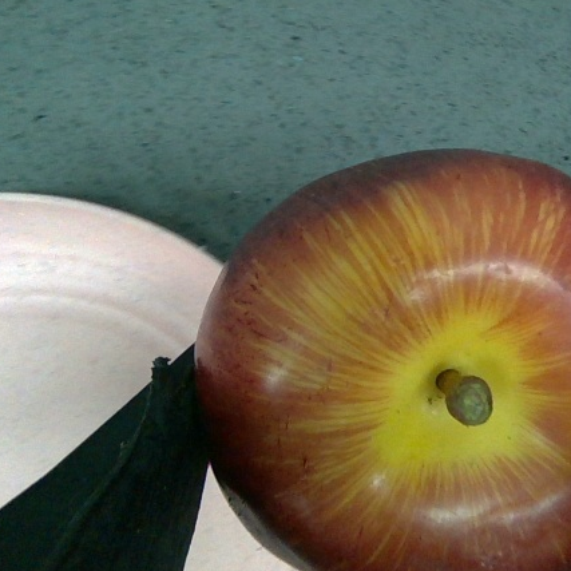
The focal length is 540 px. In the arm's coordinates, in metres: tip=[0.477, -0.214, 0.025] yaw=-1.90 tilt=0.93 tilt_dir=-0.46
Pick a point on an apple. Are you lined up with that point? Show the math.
Apple: at (431, 355)
Going straight down, the gripper lands at: (420, 358)
Error right in the image ≈ -0.008 m, ignoring height (the point only appears right of the landing spot because of the viewpoint)
Error up in the image ≈ -0.006 m
Image right, in the arm's axes = (cos(yaw), sin(yaw)) = (cos(-1.90), sin(-1.90)) = (-0.323, -0.946)
Image up, in the arm's axes = (-sin(yaw), cos(yaw)) = (0.946, -0.323)
Move = error right * image right + error up * image up = -0.008 * (-0.323, -0.946) + (-0.006) * (0.946, -0.323) = (-0.003, 0.010) m
Target = tip + move = (0.477, -0.214) + (-0.003, 0.010) = (0.474, -0.204) m
Distance to move = sqrt((-0.003)^2 + 0.010^2) = 0.010 m
Lined up (within 0.02 m)? 0.010 < 0.02, so yes
